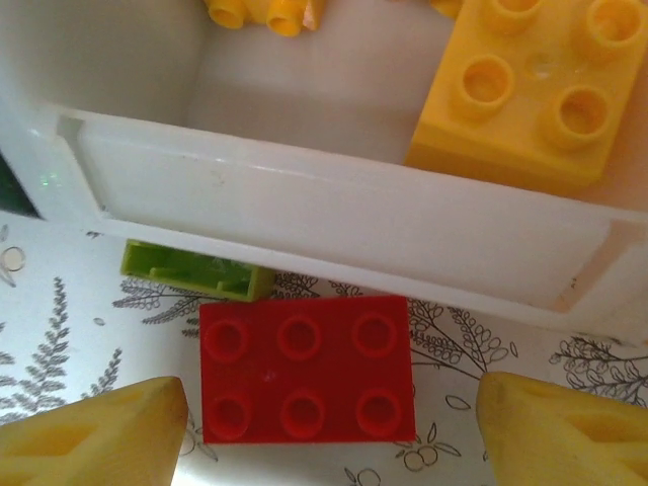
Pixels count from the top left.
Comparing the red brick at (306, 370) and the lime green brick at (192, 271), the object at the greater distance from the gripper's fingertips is the lime green brick.
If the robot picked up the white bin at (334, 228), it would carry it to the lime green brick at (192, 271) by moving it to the left in the frame.
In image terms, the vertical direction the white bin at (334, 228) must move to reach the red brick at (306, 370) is down.
